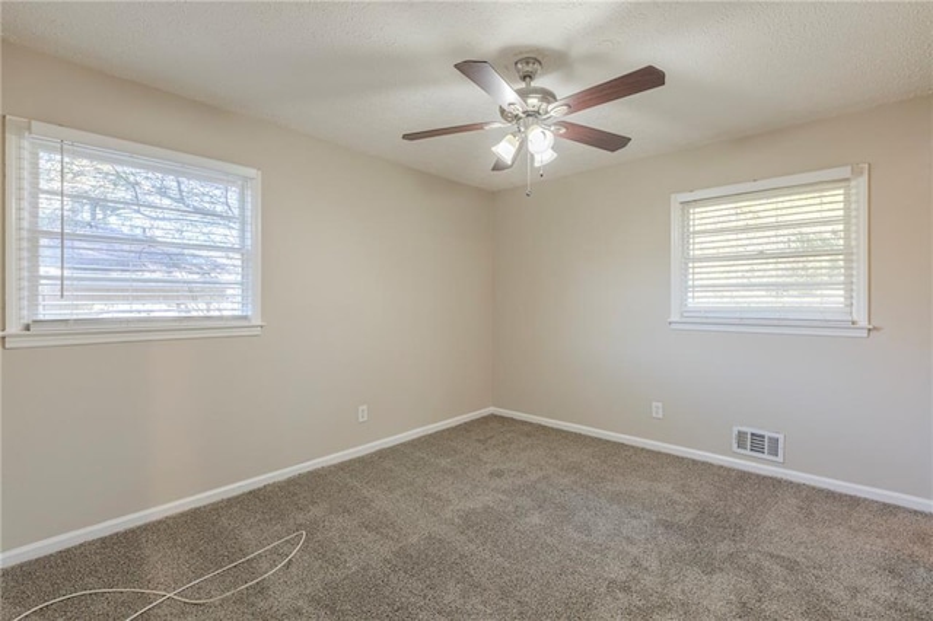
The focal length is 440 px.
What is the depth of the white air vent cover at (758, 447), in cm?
308.4
